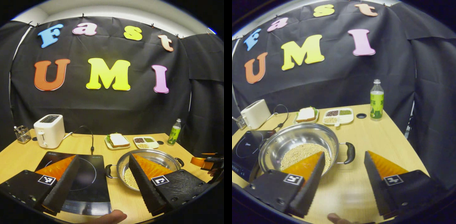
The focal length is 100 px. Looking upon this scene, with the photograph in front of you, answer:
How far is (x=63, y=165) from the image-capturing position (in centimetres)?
9.7

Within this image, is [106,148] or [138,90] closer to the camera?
[106,148]

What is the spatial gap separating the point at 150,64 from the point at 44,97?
3.180ft

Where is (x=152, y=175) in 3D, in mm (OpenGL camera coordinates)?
(43, -73, -76)

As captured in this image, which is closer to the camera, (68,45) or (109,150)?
(109,150)

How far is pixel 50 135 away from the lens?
0.432m

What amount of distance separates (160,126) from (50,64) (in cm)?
116.7

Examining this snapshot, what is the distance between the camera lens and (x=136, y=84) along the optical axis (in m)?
0.797

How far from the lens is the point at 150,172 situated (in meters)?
0.084

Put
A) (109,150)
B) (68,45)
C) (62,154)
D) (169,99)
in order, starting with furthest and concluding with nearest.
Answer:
(169,99) → (68,45) → (109,150) → (62,154)

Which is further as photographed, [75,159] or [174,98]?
[174,98]

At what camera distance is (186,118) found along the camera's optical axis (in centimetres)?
86.7

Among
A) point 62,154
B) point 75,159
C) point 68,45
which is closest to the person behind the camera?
point 75,159

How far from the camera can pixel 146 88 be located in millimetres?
800

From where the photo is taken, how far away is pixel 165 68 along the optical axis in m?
0.764

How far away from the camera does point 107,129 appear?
2.661 ft

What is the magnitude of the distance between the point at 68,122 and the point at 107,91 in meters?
0.429

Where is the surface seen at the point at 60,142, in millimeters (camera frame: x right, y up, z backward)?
(-326, -221, -543)

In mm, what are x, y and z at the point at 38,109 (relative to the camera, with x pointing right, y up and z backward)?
(-612, 29, -665)

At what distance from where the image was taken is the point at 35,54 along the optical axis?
1.807 ft

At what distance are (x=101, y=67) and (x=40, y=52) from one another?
0.631 metres

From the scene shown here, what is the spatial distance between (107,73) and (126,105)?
32.8 centimetres

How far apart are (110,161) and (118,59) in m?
0.840
